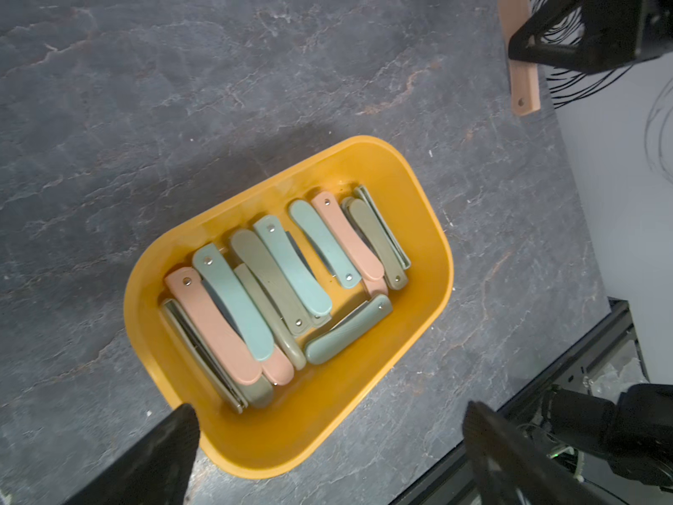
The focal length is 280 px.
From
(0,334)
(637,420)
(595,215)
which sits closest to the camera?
(0,334)

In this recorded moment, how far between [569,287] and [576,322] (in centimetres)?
5.3

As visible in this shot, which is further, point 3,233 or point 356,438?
point 356,438

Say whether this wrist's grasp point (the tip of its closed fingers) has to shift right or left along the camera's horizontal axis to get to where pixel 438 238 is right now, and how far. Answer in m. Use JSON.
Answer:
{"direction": "right", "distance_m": 0.099}

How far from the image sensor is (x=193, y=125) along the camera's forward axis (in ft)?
0.800

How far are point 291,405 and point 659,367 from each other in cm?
70.6

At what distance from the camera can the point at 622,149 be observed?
500 mm

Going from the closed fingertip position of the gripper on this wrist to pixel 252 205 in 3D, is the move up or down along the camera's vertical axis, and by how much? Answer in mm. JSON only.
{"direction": "up", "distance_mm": 84}

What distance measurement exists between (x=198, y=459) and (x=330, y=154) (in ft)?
0.808

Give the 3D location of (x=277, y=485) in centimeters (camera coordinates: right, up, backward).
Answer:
(-5.1, -18.7, -23.8)

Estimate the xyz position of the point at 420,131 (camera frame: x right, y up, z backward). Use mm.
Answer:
(108, 146, -367)

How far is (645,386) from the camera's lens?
0.328m

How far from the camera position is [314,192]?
0.908 feet

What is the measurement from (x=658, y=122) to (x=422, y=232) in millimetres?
495

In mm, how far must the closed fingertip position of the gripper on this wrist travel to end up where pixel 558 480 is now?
61

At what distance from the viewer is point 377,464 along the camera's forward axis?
0.921 ft

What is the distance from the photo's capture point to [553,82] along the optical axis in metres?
0.555

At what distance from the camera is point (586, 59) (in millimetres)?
192

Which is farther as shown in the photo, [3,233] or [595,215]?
[595,215]

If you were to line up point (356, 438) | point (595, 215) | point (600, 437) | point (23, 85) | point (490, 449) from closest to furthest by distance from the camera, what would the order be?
point (490, 449), point (23, 85), point (356, 438), point (600, 437), point (595, 215)

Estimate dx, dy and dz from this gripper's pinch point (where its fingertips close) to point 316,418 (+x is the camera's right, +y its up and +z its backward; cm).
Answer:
(-1.2, -6.3, -11.1)

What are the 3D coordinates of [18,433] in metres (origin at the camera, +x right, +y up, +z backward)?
(-0.203, -0.108, -0.172)

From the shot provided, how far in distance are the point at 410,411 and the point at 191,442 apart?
27.2 cm

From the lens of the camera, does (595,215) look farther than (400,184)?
Yes

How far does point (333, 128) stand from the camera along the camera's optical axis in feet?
1.011

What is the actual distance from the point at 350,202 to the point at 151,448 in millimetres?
237

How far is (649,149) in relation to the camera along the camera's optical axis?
477 millimetres
